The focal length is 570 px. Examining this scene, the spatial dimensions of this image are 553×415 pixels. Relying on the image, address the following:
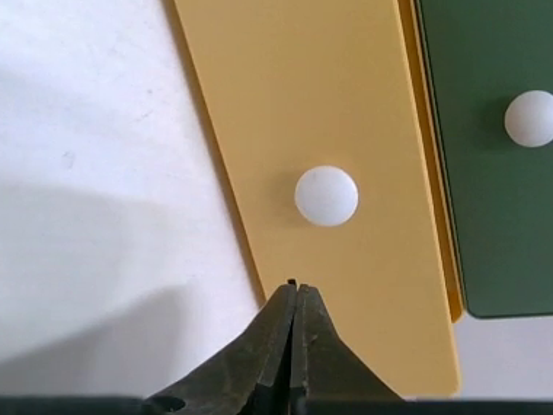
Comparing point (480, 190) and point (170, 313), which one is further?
point (480, 190)

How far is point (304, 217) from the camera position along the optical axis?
0.20m

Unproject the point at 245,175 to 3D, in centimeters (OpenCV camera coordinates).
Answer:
(-1.1, -1.1, 20.2)

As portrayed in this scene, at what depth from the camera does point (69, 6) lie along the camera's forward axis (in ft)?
0.48

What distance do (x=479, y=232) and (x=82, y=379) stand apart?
176 millimetres

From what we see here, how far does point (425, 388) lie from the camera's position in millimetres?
215

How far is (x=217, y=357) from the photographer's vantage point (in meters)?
0.10

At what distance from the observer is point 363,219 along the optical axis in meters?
0.20

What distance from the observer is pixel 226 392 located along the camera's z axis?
7.9cm

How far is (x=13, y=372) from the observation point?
113mm

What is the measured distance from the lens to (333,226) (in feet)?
0.66

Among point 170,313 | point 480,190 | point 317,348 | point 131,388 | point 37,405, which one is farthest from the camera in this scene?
point 480,190

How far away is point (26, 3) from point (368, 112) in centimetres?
9.9

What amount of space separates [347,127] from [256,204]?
4.4 centimetres

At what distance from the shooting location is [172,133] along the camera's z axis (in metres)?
0.18

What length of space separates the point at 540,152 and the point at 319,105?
0.321 feet

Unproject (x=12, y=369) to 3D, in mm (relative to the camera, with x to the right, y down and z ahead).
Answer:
(-51, 31, 112)

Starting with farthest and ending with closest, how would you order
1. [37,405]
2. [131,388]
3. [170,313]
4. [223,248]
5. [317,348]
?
[223,248] > [170,313] > [131,388] > [317,348] > [37,405]

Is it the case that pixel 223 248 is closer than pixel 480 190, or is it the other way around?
pixel 223 248

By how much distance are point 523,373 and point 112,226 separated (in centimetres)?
55.2

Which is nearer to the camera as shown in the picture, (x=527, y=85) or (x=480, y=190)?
(x=527, y=85)

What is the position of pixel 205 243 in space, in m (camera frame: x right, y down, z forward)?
(-0.023, 0.012, 0.193)
